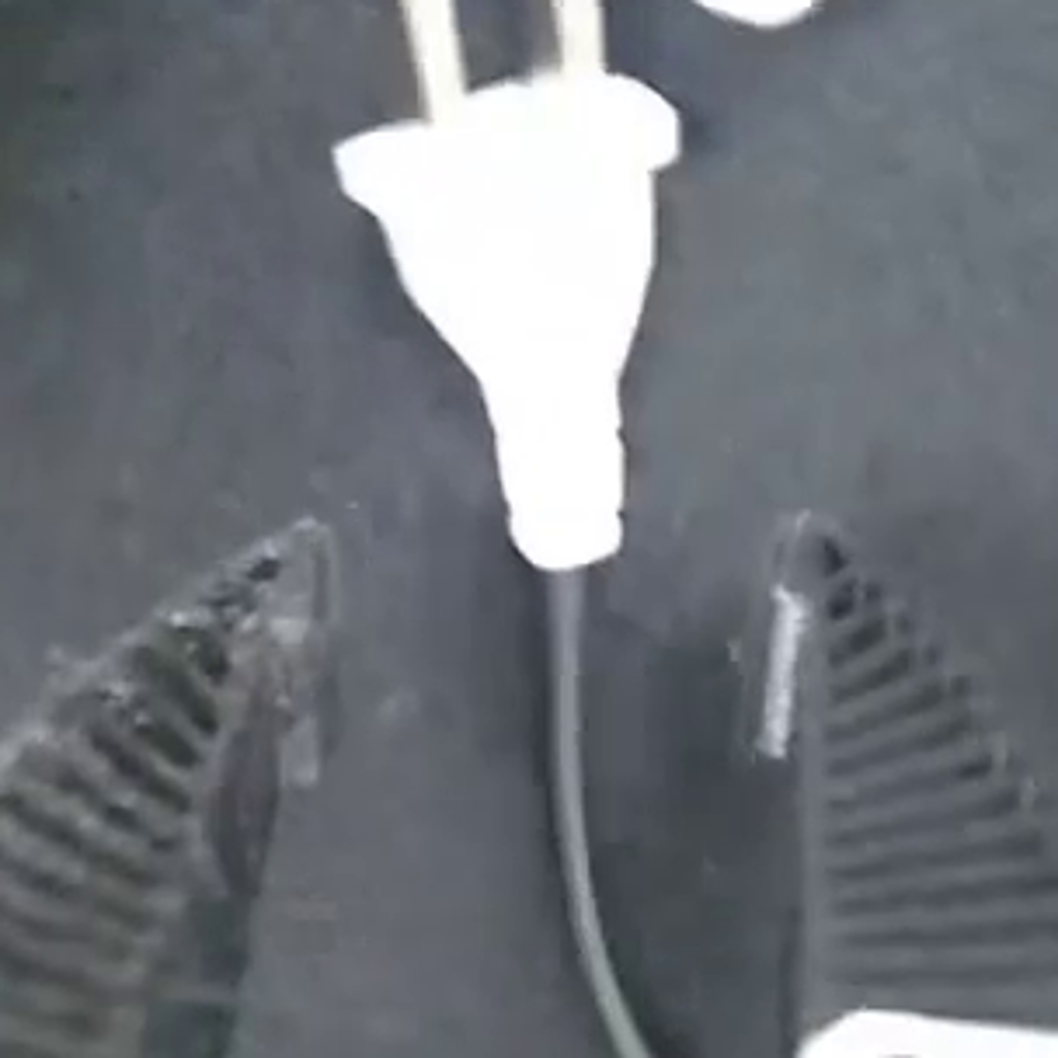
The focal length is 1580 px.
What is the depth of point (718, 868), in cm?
14.7
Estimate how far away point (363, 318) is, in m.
0.133
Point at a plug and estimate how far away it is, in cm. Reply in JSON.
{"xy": [530, 241], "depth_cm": 12.8}
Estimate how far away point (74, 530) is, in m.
0.137
